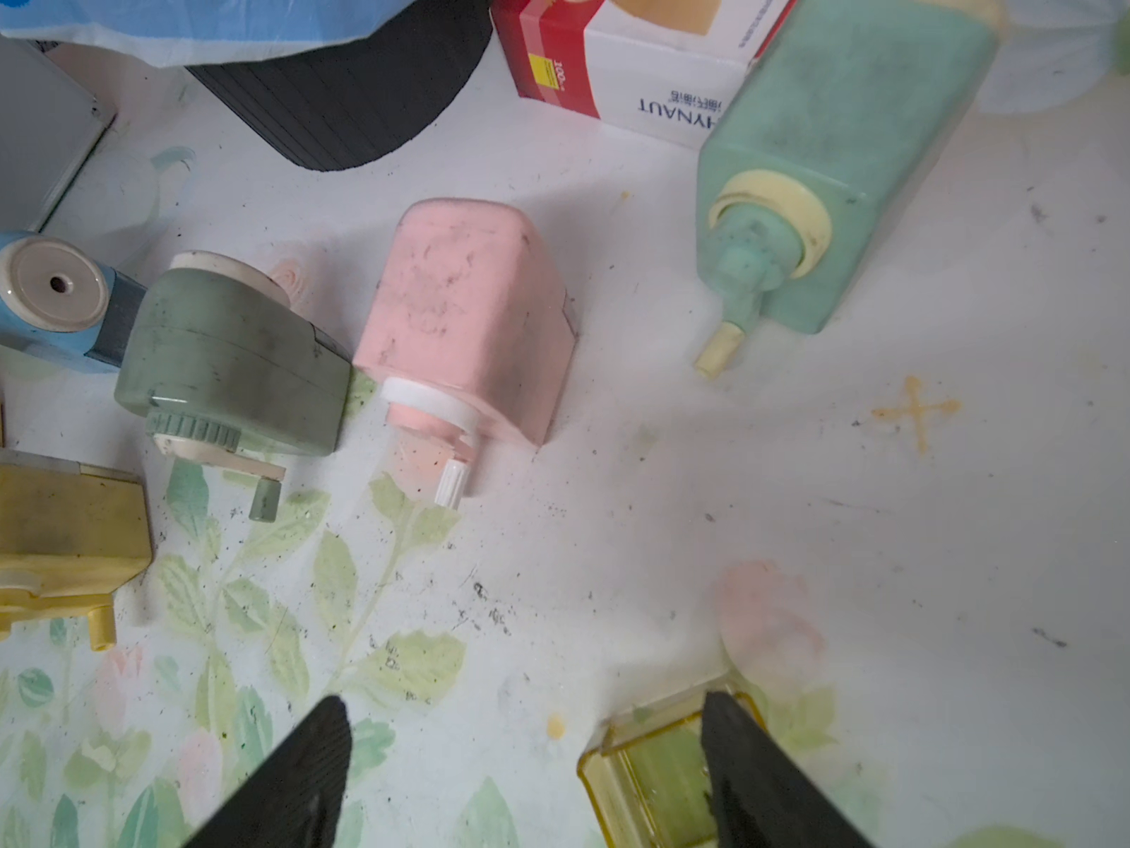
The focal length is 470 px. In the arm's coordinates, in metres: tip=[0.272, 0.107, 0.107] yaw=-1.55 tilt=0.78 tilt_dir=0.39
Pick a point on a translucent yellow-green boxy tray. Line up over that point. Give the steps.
Translucent yellow-green boxy tray: pixel (650, 785)
Where the gripper would land: (611, 646)
Gap right in the picture: about 0.013 m
Gap up in the picture: about -0.042 m
Picture right, in the arm's axes = (cos(yaw), sin(yaw)) = (cos(-1.55), sin(-1.55)) = (0.021, -1.000)
Picture up, in the arm's axes = (-sin(yaw), cos(yaw)) = (1.000, 0.021)
Move = gap right * picture right + gap up * picture up = 0.013 * (0.021, -1.000) + (-0.042) * (1.000, 0.021) = (-0.042, -0.014) m
Goal = tip + move = (0.272, 0.107) + (-0.042, -0.014) = (0.230, 0.093) m
Distance to move = sqrt((-0.042)^2 + (-0.014)^2) = 0.044 m
Lined up before the move (within 0.02 m)? 0.044 >= 0.02, so no
